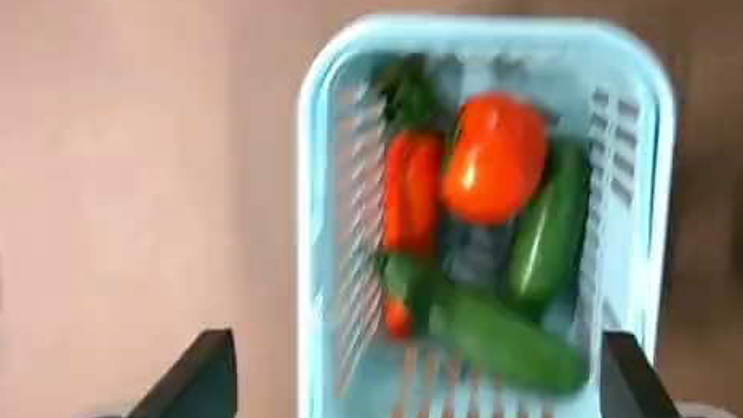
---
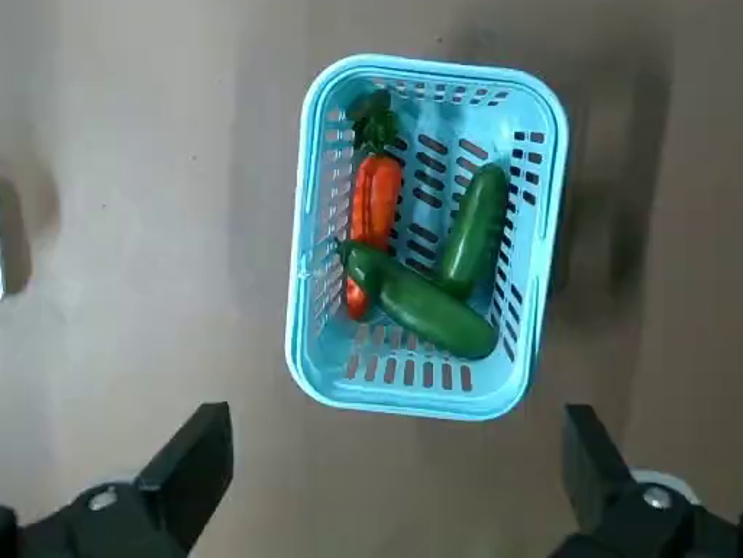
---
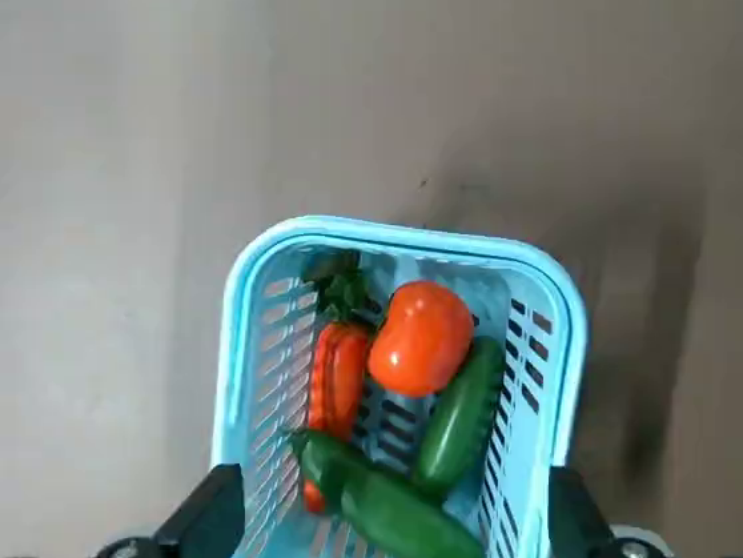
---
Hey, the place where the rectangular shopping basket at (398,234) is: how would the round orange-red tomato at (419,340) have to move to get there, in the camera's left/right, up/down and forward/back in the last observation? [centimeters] Left 1.0 cm / up 6.4 cm / back 8.4 cm
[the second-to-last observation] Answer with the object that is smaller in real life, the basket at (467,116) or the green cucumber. The green cucumber
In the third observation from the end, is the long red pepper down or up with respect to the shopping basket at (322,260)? Up
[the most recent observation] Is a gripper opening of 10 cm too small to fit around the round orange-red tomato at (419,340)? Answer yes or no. No
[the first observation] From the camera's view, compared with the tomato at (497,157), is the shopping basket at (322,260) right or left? Left
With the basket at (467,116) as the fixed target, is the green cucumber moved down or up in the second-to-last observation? Up
